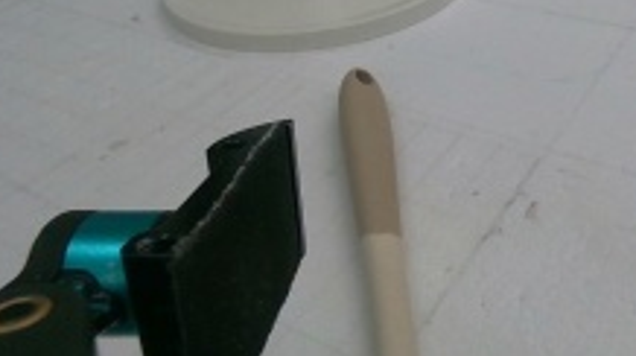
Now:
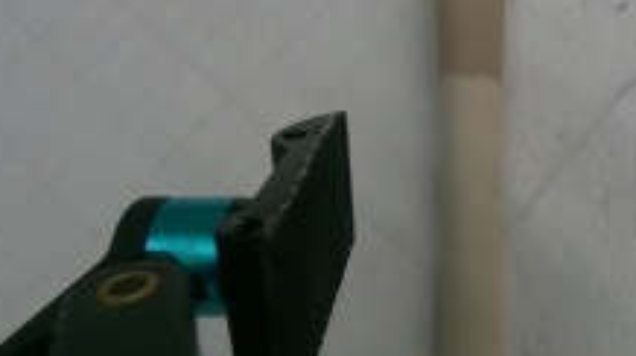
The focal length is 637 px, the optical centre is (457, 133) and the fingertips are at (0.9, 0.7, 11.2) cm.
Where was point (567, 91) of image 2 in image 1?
[447, 244]
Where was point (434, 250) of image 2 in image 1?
[370, 353]
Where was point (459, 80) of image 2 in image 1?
[372, 237]
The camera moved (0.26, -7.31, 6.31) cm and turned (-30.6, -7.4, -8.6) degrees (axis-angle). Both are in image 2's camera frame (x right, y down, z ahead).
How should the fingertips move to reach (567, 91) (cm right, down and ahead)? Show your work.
Match in image 1: (447, 244)
Lens distortion: small
Corrected for the turn = (447, 244) rotated by (30.6, 7.4, 8.6) degrees = (543, -104)
Parallax in y = -104 − 91 = -195 px
Pixels from centre = -104 − 133 = -237 px
Depth = (focal length × move down − pixels from centre × move ahead) / parallax = (637 × (-7.31) − (-237) × 6.31) / (-195) = (-4656.47 − (-1495.47)) / (-195) = -3161 / (-195) = 16.2 cm
Right of the camera = (x − centre x) × depth / focal length = (567 − 457) × 16.2 / 637 = 2.8 cm
Down from the camera = (y − centre y) × depth / focal length = (91 − 133) × 16.2 / 637 = -1.1 cm
Offset = (right, down, depth) − fingertips = (2.8, -1.1, 16.2) − (0.9, 0.7, 11.2) = (1.9, -1.8, 5.0) cm
Between the fingers? no
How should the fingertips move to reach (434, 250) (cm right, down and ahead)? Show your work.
Match in image 1: (370, 353)
Lens distortion: small
Corrected for the turn = (370, 353) rotated by (30.6, 7.4, 8.6) degrees = (451, -5)
Parallax in y = -5 − 250 = -255 px
Pixels from centre = -5 − 133 = -138 px
Depth = (focal length × move down − pixels from centre × move ahead) / parallax = (637 × (-7.31) − (-138) × 6.31) / (-255) = (-4656.47 − (-870.78)) / (-255) = -3785.69 / (-255) = 14.8 cm
Right of the camera = (x − centre x) × depth / focal length = (434 − 457) × 14.8 / 637 = -0.5 cm
Down from the camera = (y − centre y) × depth / focal length = (250 − 133) × 14.8 / 637 = 2.7 cm
Offset = (right, down, depth) − fingertips = (-0.5, 2.7, 14.8) − (0.9, 0.7, 11.2) = (-1.4, 2.0, 3.6) cm
Between the fingers? no
